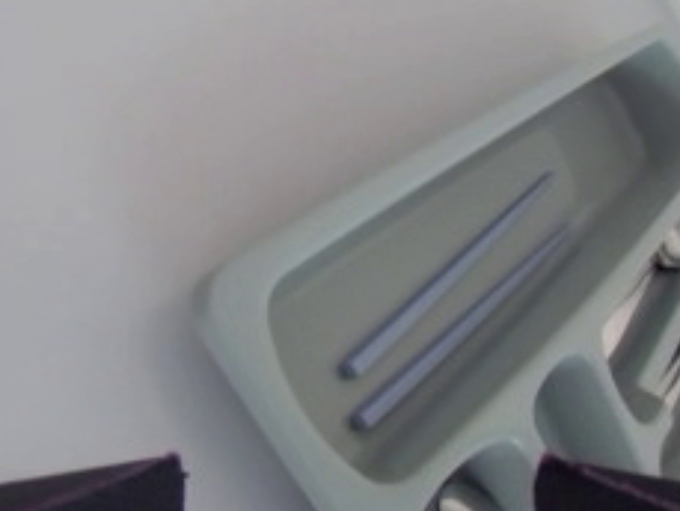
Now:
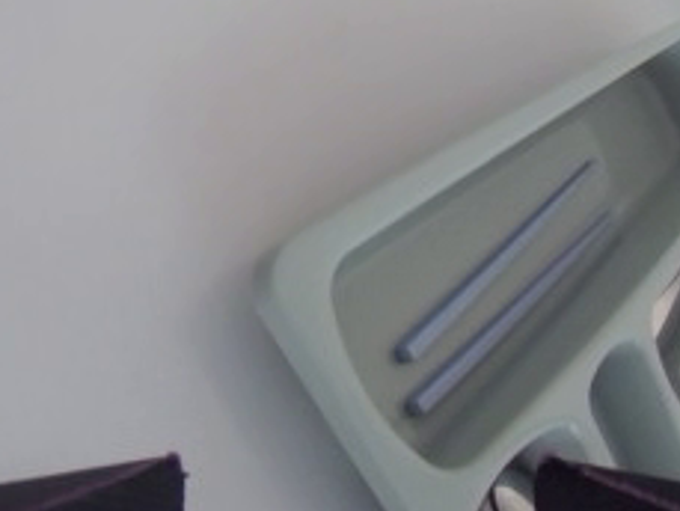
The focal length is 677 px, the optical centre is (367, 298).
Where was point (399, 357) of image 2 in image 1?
[344, 373]
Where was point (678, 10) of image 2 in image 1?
[645, 17]
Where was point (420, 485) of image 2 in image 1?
[358, 499]
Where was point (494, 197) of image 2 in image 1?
[445, 211]
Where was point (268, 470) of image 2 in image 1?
[213, 484]
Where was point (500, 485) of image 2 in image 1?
[444, 498]
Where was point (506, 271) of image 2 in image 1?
[456, 285]
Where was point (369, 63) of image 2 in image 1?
[319, 81]
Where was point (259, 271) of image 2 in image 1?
[198, 292]
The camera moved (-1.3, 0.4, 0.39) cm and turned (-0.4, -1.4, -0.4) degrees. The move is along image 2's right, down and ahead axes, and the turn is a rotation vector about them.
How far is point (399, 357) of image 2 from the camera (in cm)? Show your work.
Match in image 1: (344, 373)
Lens distortion: small
Without the rotation = (344, 373) rotated by (0.4, 1.4, 0.4) degrees = (360, 368)
Disparity in x = 360 − 399 = -39 px
Pixels from centre = 360 − 367 = -7 px
Depth = (focal length × move right − pixels from centre × move ahead) ÷ disparity = (677 × (-1.3) − (-7) × 0.39) ÷ (-39) = (-880.1 − (-2.73)) ÷ (-39) = -877.37 ÷ (-39) = 22.5 cm
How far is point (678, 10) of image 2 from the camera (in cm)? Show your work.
Match in image 1: (645, 17)
Lens distortion: too large to triangulate
Estimated depth ≈ 51.2 cm
